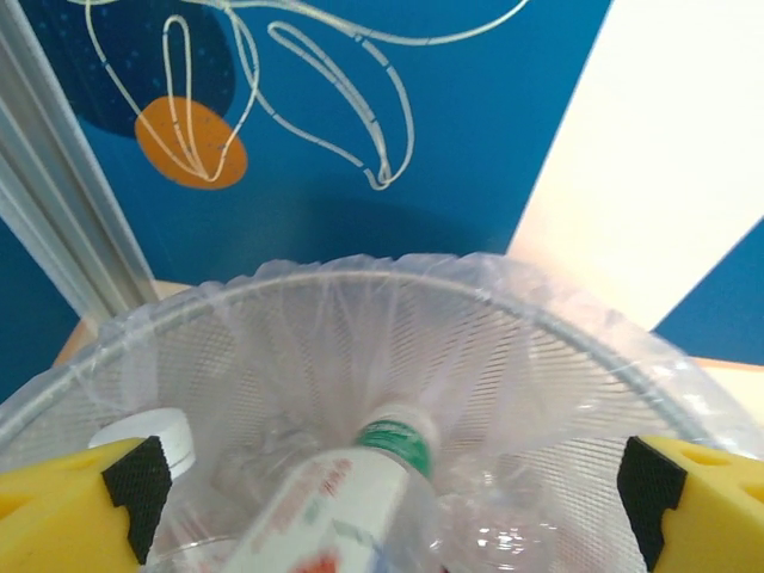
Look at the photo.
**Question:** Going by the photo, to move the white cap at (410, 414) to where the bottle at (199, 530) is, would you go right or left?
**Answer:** Left

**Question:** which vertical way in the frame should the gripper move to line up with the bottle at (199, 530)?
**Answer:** Down

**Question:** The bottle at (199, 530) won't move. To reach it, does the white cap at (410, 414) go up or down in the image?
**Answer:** Down

